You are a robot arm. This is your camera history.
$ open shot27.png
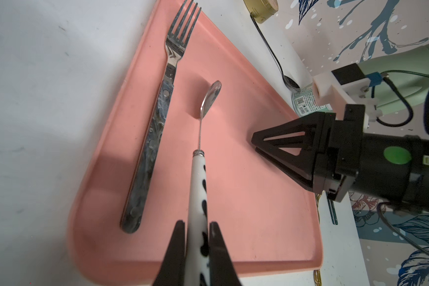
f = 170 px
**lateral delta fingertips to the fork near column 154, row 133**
Roughly 1.4 inches left for the fork near column 154, row 133.

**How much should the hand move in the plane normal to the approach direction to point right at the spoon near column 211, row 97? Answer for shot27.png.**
0.5 inches right and 1.6 inches up.

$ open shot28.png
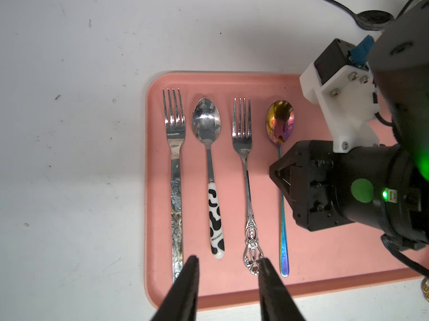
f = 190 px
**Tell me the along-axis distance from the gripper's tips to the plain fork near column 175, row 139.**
6.5 inches or so.

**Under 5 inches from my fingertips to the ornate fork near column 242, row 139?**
No.

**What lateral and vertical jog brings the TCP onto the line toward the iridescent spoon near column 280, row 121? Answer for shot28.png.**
I'd say 2.5 inches right and 0.7 inches up.

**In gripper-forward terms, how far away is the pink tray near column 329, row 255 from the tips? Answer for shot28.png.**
It's 4.1 inches.

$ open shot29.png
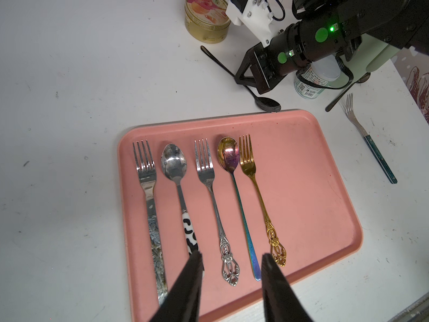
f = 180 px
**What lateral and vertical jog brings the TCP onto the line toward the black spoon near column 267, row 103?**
Roughly 2.8 inches right and 0.5 inches up.

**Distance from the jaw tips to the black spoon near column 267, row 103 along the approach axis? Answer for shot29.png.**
12.4 inches more.

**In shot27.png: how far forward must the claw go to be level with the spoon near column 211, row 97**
About 4.4 inches along the axis.

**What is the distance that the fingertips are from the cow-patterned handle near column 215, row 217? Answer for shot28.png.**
Looks like 5.2 inches.

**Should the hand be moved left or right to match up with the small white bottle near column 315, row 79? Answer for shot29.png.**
Pretty sure it's right.

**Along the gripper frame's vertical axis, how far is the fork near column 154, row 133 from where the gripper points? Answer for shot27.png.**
It's 1.2 inches up.

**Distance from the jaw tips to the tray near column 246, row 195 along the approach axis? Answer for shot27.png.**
Approx. 3.4 inches.

